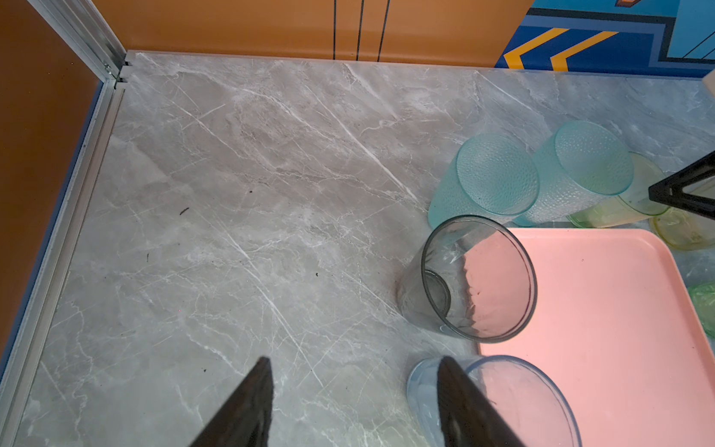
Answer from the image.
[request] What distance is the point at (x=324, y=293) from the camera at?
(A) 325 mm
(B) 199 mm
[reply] A
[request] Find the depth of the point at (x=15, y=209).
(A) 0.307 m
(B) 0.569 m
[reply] A
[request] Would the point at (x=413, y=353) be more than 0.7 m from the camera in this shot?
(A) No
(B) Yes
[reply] A
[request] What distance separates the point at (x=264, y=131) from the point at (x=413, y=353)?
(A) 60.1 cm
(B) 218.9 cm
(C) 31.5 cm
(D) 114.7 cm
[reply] C
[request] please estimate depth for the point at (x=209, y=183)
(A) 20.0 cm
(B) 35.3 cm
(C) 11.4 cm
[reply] B
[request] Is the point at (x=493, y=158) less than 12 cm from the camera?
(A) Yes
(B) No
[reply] B
